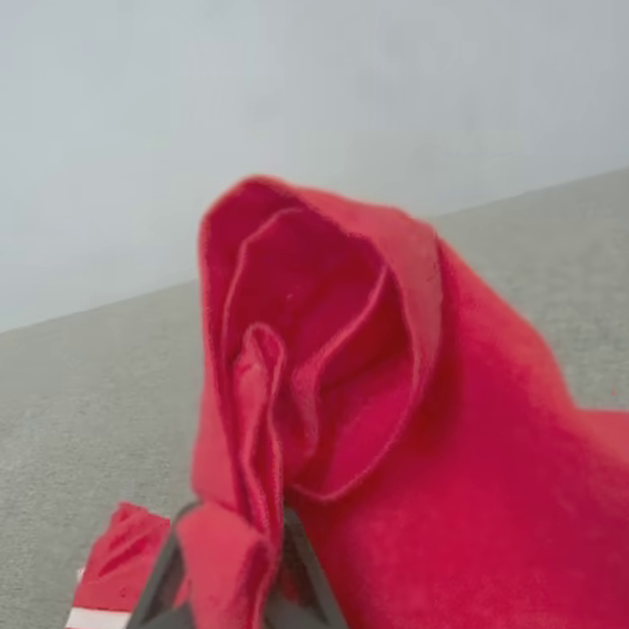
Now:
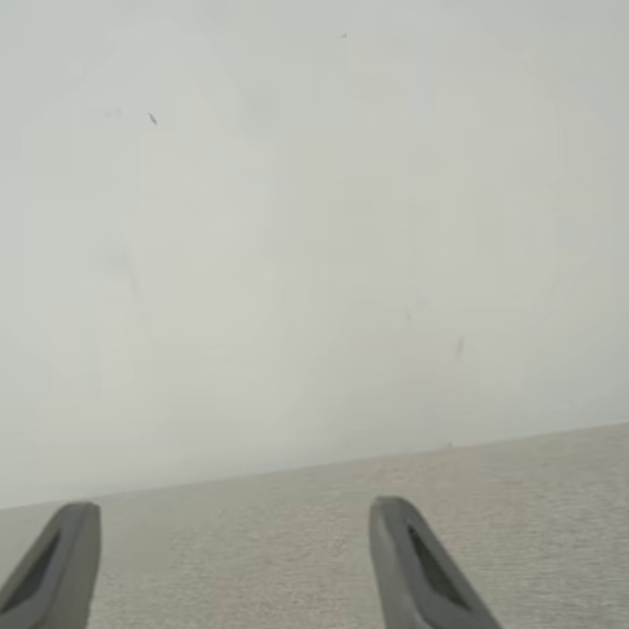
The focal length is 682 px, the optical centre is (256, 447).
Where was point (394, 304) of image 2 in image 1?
[392, 63]
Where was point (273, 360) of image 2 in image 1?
[262, 144]
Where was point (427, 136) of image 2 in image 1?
out of view
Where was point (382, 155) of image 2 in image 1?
out of view
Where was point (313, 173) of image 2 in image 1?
out of view
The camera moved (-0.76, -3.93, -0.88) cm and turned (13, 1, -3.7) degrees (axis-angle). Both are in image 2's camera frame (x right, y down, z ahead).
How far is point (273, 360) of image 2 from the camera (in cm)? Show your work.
In image 1: (262, 144)
Lens distortion: small
Without the rotation = (262, 144) rotated by (-13, -1, 3.7) degrees = (263, 315)
Parallax in y = 315 - 360 = -45 px
Pixels from centre = 315 - 447 = -132 px
Depth = (focal length * move down - pixels from centre * move ahead) / parallax = (682 * (-3.93) - (-132) * (-0.88)) / (-45) = (-2680.26 - 116.16) / (-45) = -2796.42 / (-45) = 62.1 cm
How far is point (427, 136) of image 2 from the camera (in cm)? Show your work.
In image 1: out of view, so can't triangulate
Depth by eye ≈ 47.8 cm
